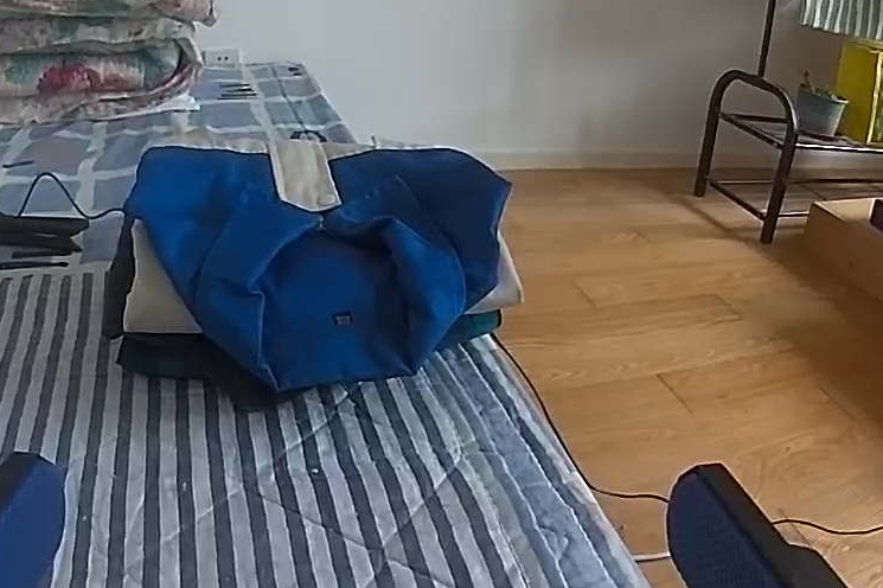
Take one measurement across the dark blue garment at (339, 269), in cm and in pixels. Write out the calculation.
Real span ≈ 24.5 cm
Edges: (163, 267), (498, 272)
Span in pixels = sqrt((498 - 163)^2 + (272 - 267)^2) = 335 px
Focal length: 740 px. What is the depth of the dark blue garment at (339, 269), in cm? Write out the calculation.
Depth = focal length * real span / span in pixels = 740 * 24.5 / 335 = 54.1 cm
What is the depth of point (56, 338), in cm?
60.2
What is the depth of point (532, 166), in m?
2.175
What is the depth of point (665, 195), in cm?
202.5
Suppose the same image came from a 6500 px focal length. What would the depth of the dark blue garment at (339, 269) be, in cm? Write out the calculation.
Depth = focal length * real span / span in pixels = 6500 * 24.5 / 335 = 475.4 cm
